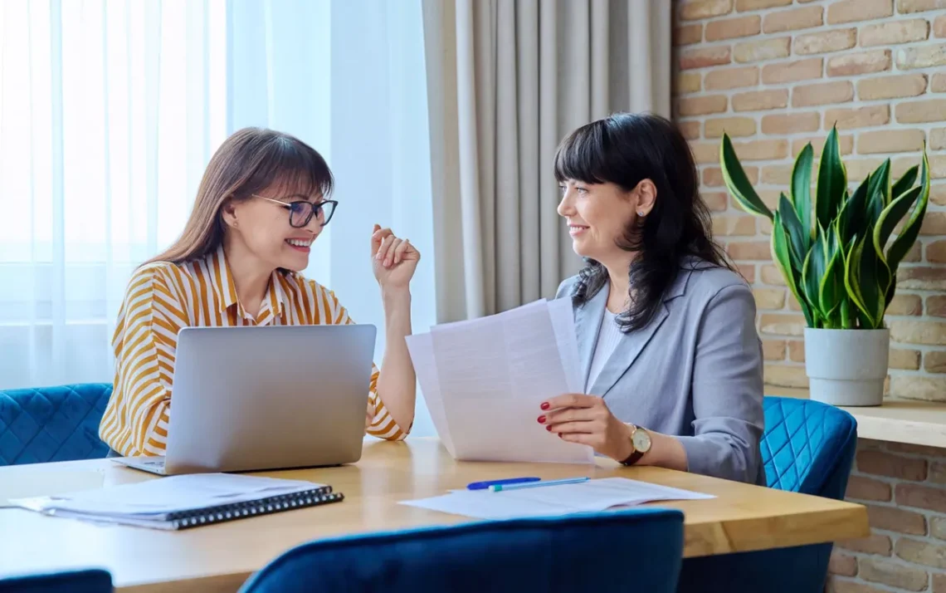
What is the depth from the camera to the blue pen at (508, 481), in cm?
359.2
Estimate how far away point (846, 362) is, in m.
5.029
